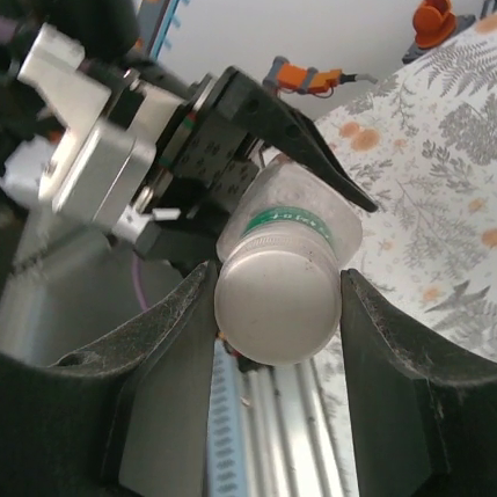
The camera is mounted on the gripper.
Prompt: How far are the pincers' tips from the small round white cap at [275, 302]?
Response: 1.6 centimetres

